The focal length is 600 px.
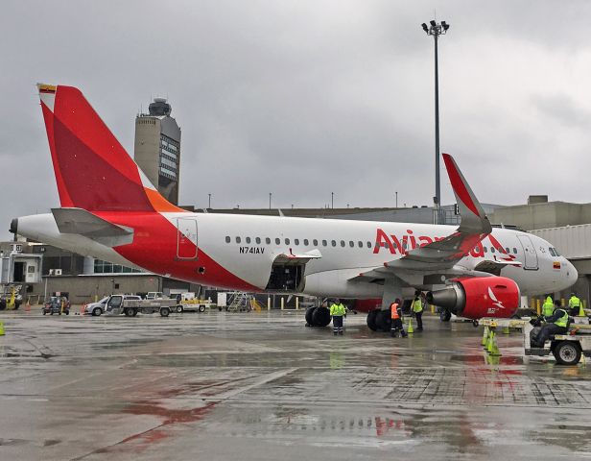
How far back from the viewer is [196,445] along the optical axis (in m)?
5.68

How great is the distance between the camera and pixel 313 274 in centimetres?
2303

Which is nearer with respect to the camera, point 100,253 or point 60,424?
point 60,424

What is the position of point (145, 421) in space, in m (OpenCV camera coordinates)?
(-1.70, 2.16, 6.77)

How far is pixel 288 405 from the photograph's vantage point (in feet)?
25.4

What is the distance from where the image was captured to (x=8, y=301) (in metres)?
59.2

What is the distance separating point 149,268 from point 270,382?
11.9m

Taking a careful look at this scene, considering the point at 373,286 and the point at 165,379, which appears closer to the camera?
the point at 165,379

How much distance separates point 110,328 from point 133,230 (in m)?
6.43

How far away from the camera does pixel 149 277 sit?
69.2 metres

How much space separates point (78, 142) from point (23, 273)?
50098mm

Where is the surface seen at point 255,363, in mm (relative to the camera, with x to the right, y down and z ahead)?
(-830, 2770, 12477)

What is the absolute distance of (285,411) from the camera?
7.36 meters

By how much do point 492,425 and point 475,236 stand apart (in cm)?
1517

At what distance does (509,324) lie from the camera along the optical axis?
1642 cm

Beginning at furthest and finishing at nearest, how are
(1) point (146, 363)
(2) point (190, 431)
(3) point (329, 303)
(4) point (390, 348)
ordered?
(3) point (329, 303), (4) point (390, 348), (1) point (146, 363), (2) point (190, 431)

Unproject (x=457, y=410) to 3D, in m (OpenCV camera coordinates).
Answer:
(2.01, 2.24, 7.46)

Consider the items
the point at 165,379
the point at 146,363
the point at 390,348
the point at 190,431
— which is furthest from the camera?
the point at 390,348

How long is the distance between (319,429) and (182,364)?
6.52m

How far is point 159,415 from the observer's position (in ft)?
23.3

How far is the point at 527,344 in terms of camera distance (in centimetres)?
1356

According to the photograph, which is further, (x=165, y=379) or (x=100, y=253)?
(x=100, y=253)

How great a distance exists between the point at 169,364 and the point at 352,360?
3.92 meters
